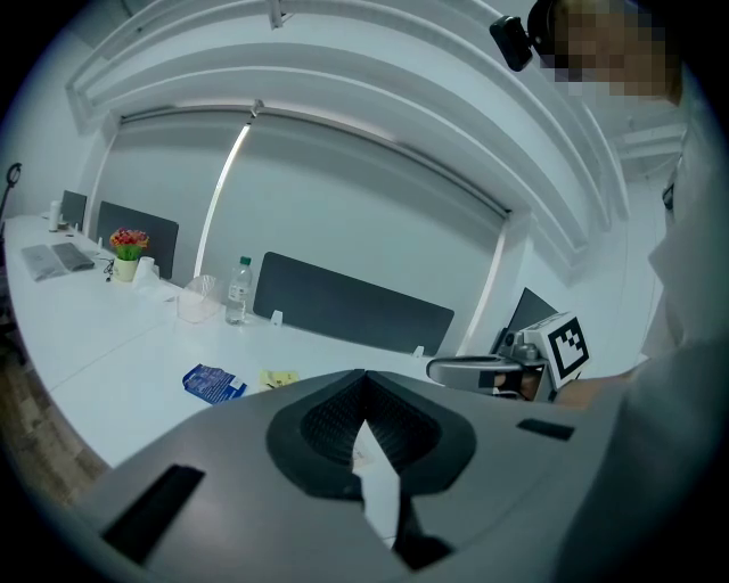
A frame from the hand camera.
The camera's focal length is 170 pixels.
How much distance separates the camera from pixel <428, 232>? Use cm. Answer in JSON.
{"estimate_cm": 92.0}
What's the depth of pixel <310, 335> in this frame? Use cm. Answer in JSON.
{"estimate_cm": 61.0}
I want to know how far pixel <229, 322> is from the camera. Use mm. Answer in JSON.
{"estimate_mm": 461}
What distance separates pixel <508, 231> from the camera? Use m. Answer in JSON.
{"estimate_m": 0.968}
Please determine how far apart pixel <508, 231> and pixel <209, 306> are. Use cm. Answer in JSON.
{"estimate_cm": 165.9}
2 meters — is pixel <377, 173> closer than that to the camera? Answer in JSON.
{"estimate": true}
